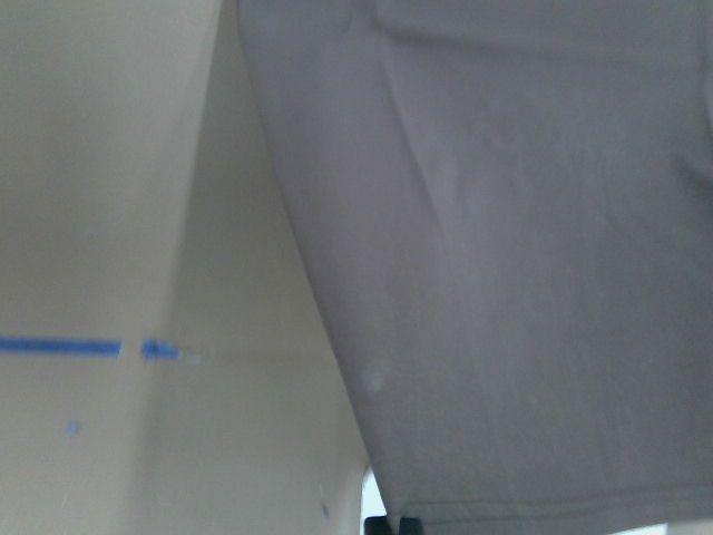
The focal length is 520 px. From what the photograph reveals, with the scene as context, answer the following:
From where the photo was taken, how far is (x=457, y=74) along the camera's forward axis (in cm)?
35.8

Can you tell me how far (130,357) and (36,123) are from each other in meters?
0.162

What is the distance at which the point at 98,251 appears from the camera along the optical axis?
0.340 metres

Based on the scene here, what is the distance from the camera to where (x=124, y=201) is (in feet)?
1.122

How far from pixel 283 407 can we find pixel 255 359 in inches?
1.58

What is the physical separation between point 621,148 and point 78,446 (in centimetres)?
43.0

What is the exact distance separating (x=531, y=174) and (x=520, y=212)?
0.097 ft

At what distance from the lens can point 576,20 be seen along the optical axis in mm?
385

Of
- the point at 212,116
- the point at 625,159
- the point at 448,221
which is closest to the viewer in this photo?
the point at 448,221

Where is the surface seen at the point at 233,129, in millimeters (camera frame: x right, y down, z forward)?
(-85, -96, 355)

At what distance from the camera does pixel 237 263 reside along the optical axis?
35.8 cm

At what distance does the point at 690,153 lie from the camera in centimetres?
39.4

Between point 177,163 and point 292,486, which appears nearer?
point 177,163

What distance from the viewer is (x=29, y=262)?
0.332 meters

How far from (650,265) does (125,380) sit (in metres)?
0.371

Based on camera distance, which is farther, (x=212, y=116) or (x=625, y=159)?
(x=625, y=159)

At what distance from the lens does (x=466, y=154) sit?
0.345m

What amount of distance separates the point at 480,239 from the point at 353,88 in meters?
0.128

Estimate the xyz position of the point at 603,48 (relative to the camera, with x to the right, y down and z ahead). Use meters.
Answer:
(0.185, -0.167, 0.388)

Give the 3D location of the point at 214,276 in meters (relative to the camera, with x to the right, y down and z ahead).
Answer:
(-0.098, 0.004, 0.355)

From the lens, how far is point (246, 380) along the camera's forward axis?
1.191ft

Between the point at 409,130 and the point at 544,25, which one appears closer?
the point at 409,130

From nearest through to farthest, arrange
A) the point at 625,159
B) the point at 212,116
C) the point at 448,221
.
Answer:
the point at 448,221, the point at 212,116, the point at 625,159
